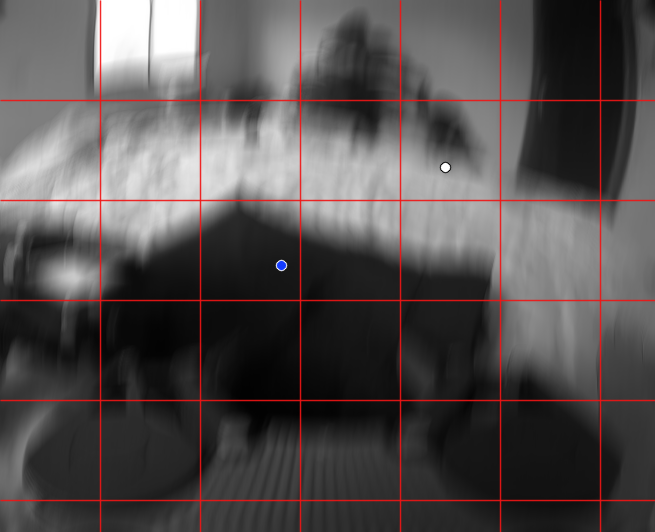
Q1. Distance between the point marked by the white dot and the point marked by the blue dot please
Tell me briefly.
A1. Around 0.50 m, point to point.

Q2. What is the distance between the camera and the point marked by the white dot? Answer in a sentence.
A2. That's 0.57 m.

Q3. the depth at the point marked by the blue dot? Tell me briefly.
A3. About 0.22 m.

